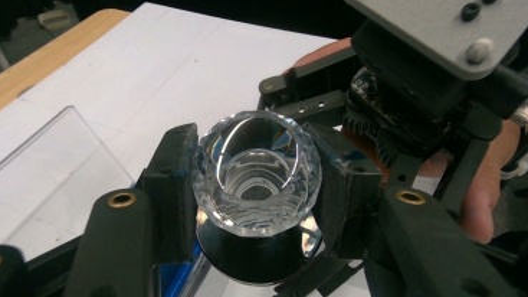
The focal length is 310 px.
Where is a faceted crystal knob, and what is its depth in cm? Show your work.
Location: (256, 169)
Edges: (256, 111), (256, 235)
Span in pixels = 235 − 111 = 124 px
True span ≈ 4.0 cm
Distance = focal length × true span / span in pixels = 310 × 4.0 / 124 = 10.0 cm
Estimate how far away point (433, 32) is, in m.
0.094
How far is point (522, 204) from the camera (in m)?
1.071
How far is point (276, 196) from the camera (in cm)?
9.3
